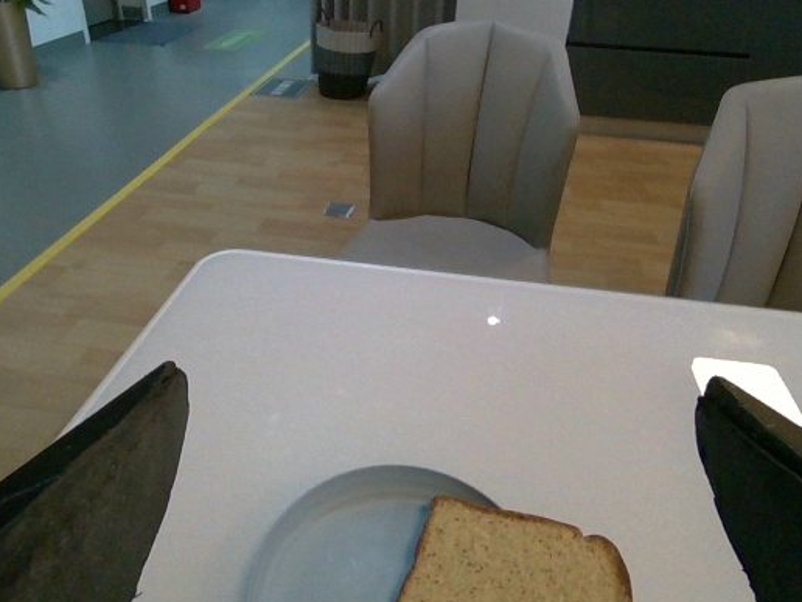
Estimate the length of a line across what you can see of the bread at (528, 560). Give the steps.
True size ≈ 13.3 cm
Endpoints: (415, 560), (620, 560)
Apparent size = 620 - 415 = 205 px
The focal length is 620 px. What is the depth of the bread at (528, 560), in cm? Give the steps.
Depth = focal length * true size / apparent size = 620 * 13.3 / 205 = 40.2 cm
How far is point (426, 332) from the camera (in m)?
0.703
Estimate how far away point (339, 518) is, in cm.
46.9
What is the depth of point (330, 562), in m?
0.440
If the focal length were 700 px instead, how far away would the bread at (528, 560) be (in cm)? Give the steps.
Depth = focal length * true size / apparent size = 700 * 13.3 / 205 = 45.4 cm
